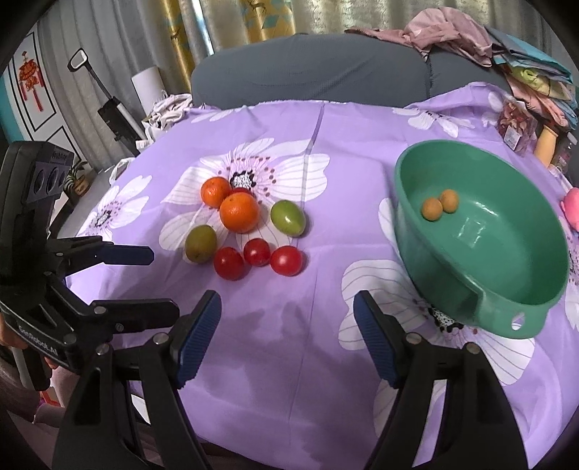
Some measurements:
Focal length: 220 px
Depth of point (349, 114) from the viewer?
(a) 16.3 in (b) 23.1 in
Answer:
(a) 16.3 in
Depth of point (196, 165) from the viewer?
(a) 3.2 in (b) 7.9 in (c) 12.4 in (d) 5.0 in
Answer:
(c) 12.4 in
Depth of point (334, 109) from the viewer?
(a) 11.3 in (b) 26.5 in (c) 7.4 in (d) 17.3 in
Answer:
(d) 17.3 in
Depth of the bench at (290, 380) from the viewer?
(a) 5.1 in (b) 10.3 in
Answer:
(a) 5.1 in
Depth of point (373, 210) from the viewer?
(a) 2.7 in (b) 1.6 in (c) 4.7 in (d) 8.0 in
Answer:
(d) 8.0 in
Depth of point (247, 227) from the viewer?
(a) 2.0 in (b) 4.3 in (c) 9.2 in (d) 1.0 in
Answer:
(c) 9.2 in
